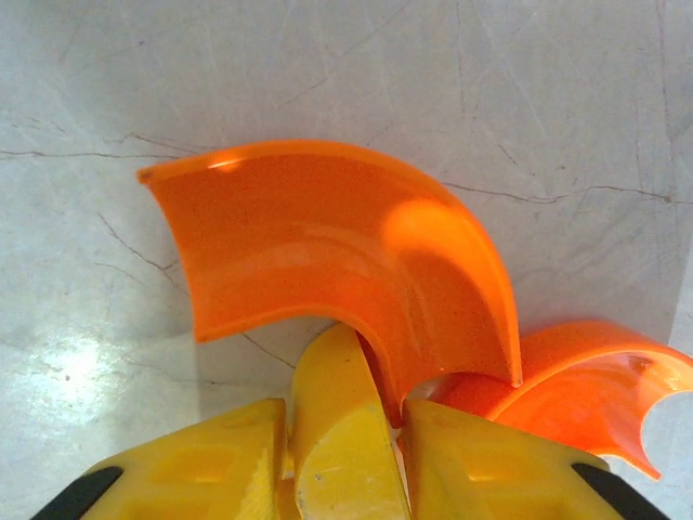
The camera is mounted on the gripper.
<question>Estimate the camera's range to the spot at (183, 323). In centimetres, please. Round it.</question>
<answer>9 centimetres</answer>
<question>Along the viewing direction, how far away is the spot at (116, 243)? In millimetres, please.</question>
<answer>85 millimetres</answer>
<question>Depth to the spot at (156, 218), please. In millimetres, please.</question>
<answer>85 millimetres</answer>
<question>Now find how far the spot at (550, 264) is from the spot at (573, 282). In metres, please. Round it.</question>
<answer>0.01 metres</answer>
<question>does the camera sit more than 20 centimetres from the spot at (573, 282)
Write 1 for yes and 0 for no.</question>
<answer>0</answer>
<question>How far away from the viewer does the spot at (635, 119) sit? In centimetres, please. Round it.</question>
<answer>11 centimetres</answer>
